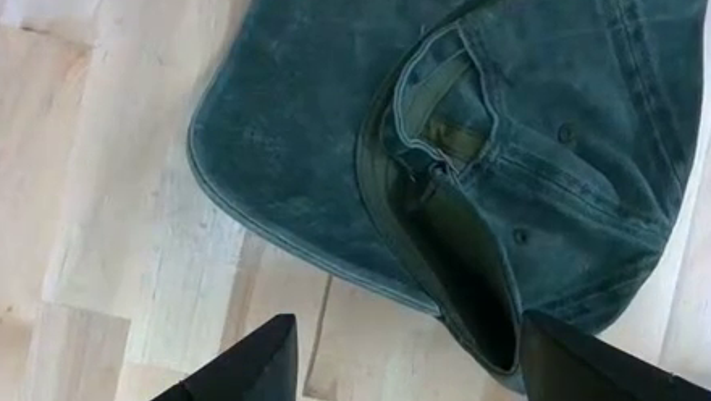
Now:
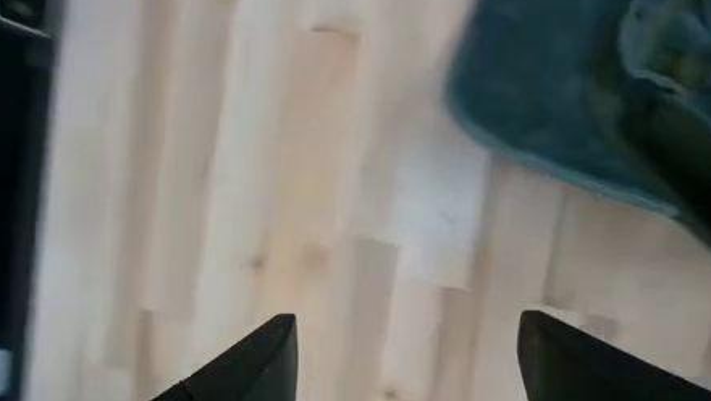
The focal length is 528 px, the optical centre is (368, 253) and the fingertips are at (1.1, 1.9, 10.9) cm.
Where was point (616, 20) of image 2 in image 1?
[391, 78]
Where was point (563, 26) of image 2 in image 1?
[333, 76]
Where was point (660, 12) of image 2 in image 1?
[436, 77]
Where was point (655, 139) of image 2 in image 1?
[426, 214]
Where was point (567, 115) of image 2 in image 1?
[333, 181]
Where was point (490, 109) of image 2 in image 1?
[240, 166]
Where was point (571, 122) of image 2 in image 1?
[336, 189]
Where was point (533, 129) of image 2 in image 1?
[290, 195]
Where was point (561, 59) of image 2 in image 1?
[329, 113]
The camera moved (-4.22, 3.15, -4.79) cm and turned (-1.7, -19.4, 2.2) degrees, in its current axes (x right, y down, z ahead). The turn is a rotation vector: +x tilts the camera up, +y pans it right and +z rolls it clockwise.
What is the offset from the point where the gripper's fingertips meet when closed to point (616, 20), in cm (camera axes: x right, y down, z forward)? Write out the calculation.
Same point in image 1: (391, 78)
Lens distortion: too large to triangulate
Depth by eye ≈ 27.2 cm
Right of the camera ≈ 12.9 cm
Down from the camera ≈ -12.2 cm
From the fingertips = (right, down, depth) − fingertips = (12.9, -12.2, 27.2) − (1.1, 1.9, 10.9) = (11.8, -14.1, 16.3) cm
Between the fingers? no
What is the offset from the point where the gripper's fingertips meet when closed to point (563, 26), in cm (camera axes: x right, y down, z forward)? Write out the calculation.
Same point in image 1: (333, 76)
Lens distortion: small
Corrected for the turn = (333, 76) rotated by (1.7, 19.4, -2.2) degrees = (508, 50)
Disparity in x = 508 − 563 = -55 px
Pixels from centre = 508 − 368 = 140 px
Depth = (focal length × move right − pixels from centre × move ahead) / disparity = (528 × (-4.22) − 140 × (-4.79)) / (-55) = (-2228.16 − (-670.6)) / (-55) = -1557.56 / (-55) = 28.3 cm
Right of the camera = (x − centre x) × depth / focal length = (563 − 368) × 28.3 / 528 = 10.5 cm
Down from the camera = (y − centre y) × depth / focal length = (26 − 253) × 28.3 / 528 = -12.2 cm
From the fingertips = (right, down, depth) − fingertips = (10.5, -12.2, 28.3) − (1.1, 1.9, 10.9) = (9.4, -14.1, 17.4) cm
Between the fingers? no
